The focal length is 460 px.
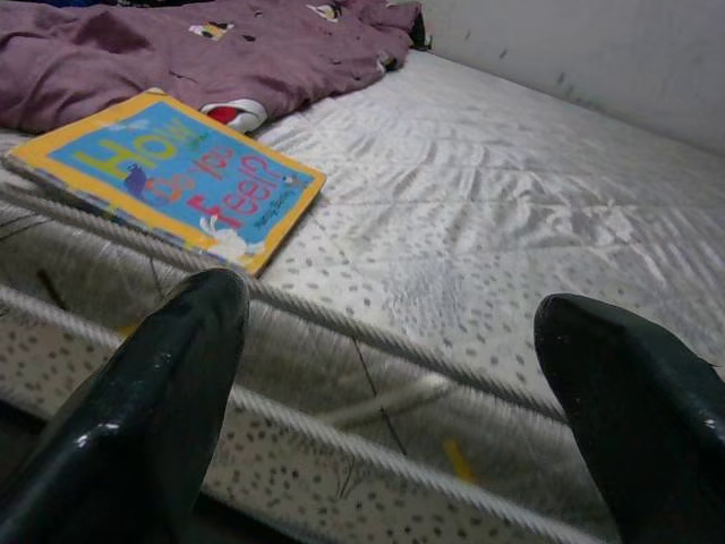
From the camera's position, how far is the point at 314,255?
35.9cm

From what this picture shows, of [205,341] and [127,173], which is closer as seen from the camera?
[205,341]

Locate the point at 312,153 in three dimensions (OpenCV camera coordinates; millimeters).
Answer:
(-60, -132, 523)

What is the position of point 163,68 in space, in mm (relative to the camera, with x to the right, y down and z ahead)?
(-206, -206, 471)

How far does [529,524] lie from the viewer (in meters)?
0.283

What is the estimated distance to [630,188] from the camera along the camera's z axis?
0.769 metres

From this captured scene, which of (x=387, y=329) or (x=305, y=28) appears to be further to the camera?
(x=305, y=28)

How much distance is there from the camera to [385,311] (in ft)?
1.060

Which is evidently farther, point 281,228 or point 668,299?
point 668,299

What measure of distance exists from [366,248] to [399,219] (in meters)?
0.076

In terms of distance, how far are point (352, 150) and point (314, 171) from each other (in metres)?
0.141

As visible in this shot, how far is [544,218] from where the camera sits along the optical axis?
0.550 meters

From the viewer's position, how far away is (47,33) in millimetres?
428

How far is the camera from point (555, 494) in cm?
28.0

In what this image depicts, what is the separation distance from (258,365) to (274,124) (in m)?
0.363

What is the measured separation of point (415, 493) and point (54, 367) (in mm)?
279

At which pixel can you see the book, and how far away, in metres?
(160,170), 0.357 metres

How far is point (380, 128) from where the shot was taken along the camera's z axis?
0.660 metres
